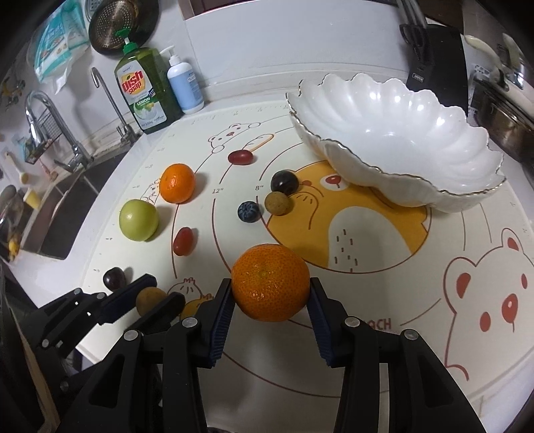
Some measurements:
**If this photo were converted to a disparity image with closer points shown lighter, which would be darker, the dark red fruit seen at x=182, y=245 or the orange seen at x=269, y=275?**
the dark red fruit

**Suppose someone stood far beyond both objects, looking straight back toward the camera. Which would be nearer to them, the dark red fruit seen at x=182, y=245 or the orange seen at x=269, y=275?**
the dark red fruit

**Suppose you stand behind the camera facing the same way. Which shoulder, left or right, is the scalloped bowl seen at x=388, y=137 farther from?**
left

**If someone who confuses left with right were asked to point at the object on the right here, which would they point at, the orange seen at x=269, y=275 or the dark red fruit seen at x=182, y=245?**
the dark red fruit

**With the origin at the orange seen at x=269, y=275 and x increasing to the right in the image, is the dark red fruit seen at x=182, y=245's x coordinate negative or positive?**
negative

